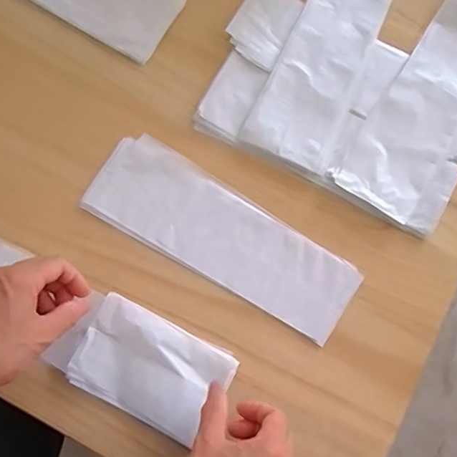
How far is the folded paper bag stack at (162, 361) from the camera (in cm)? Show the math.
Edge pixels: (97, 311), (229, 384)
Physical size: about 12.9 cm
Size in the image = sqrt((229 - 97)^2 + (384 - 311)^2) = 151 px
Focal length: about 550 px
Distance from the camera = focal length * physical size / size in the image = 550 * 12.9 / 151 = 47.0 cm
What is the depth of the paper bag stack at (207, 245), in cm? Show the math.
Edge pixels: (102, 165), (346, 306)
Physical size: about 26.0 cm
Size in the image = sqrt((346 - 102)^2 + (306 - 165)^2) = 282 px
Distance from the camera = focal length * physical size / size in the image = 550 * 26.0 / 282 = 50.7 cm
